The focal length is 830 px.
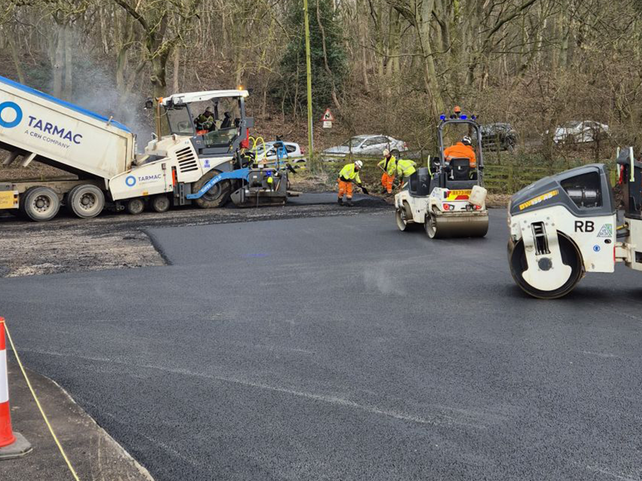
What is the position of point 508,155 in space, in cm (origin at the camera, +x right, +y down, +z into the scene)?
(523, -236, 2322)

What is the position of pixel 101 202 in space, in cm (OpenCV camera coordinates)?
(-495, -85, 1854)

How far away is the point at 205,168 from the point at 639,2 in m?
10.9

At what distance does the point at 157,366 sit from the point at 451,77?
18.7 metres

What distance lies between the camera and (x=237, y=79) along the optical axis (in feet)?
97.2

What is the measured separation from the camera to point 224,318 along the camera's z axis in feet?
26.1

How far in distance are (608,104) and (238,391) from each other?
58.0ft

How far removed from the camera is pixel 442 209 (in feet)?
44.2

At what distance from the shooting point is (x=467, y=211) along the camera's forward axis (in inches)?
531

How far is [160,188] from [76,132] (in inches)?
89.5

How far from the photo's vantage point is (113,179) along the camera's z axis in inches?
726

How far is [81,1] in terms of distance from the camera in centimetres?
2452

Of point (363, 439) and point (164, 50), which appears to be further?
point (164, 50)

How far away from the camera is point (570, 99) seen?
2119 cm

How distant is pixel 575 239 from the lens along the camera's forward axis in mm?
8539

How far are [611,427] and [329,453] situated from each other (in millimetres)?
1707

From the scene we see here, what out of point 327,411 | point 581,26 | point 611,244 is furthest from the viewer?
point 581,26

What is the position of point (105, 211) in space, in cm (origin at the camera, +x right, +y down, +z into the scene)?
(-513, -68, 1954)

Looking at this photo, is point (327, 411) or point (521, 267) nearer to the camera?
point (327, 411)

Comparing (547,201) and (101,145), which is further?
(101,145)

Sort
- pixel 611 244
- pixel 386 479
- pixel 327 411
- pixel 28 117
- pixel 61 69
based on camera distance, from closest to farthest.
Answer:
pixel 386 479
pixel 327 411
pixel 611 244
pixel 28 117
pixel 61 69

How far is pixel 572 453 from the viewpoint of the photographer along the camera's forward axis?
4.52 meters

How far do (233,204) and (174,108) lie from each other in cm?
283
